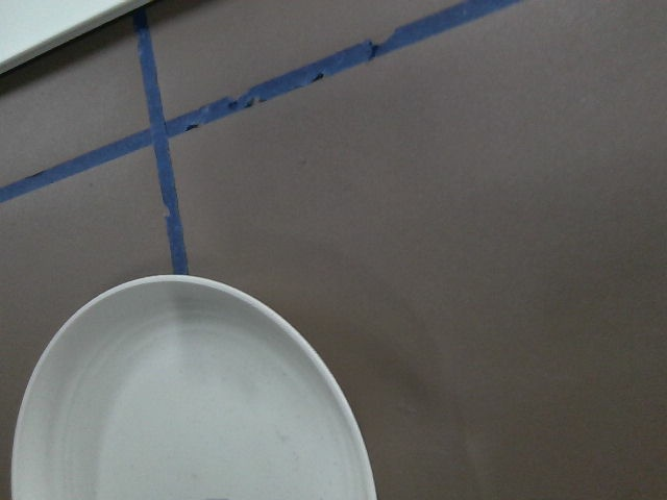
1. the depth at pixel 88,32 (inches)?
11 inches.
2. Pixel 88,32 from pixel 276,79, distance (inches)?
5 inches.
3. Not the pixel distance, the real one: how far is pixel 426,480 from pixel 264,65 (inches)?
8 inches.
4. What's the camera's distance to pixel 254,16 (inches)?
10 inches.
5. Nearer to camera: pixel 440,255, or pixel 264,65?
Pixel 440,255.
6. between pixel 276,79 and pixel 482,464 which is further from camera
Pixel 276,79.
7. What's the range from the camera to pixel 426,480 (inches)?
8 inches.
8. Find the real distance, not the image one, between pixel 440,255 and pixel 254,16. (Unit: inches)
6 inches.
